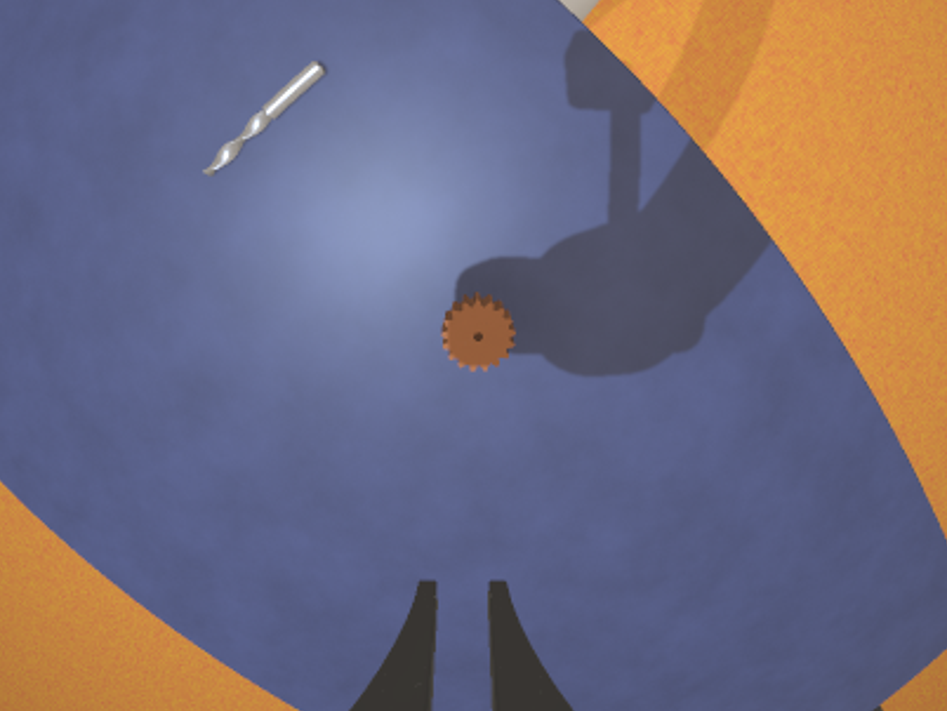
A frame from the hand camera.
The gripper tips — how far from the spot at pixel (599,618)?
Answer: 14.5 inches
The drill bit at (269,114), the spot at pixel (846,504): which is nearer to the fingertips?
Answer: the drill bit at (269,114)
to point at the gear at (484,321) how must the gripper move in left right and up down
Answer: 0.5 inches to the right, 0.6 inches up
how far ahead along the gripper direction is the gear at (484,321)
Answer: 8.7 inches
